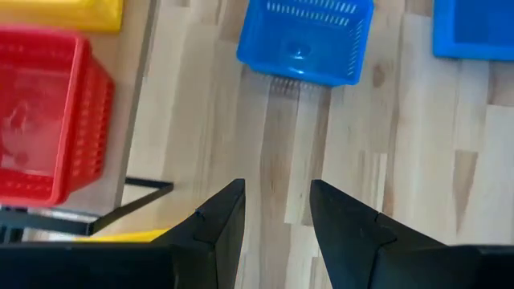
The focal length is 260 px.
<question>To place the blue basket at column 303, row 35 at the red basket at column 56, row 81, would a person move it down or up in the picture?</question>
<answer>down</answer>
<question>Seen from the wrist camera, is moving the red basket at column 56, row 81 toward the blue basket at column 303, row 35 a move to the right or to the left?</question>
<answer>right</answer>
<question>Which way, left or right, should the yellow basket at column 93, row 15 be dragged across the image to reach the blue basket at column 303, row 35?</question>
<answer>right</answer>
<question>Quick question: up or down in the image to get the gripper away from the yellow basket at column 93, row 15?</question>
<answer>down</answer>
